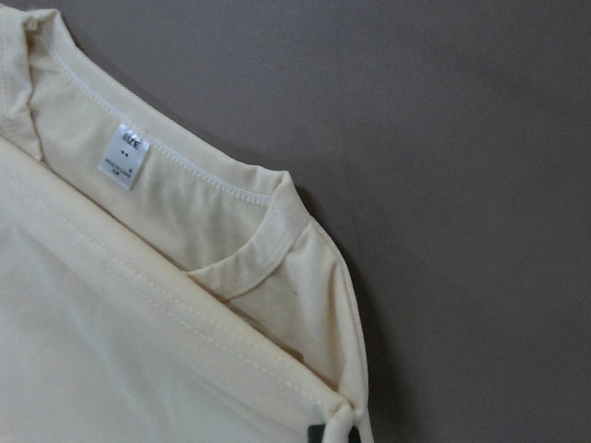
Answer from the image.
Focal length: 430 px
Operator: Has the spot at pixel [247, 89] got more than 4.7 inches of space between it and the camera?
A. Yes B. No
Robot: A
Operator: Estimate the distance between the camera and the spot at pixel [241, 105].
A. 4 inches B. 8 inches C. 28 inches D. 15 inches
Robot: B
Operator: Let me know the depth of the spot at pixel [92, 282].
A. 12 inches B. 8 inches
Robot: B
Operator: the depth at the spot at pixel [26, 85]?
A. 18 inches B. 40 inches C. 8 inches
Robot: C
Operator: How far away does the spot at pixel [213, 317] sit from the point where this was shot?
A. 22 inches B. 7 inches C. 10 inches D. 15 inches
Robot: B
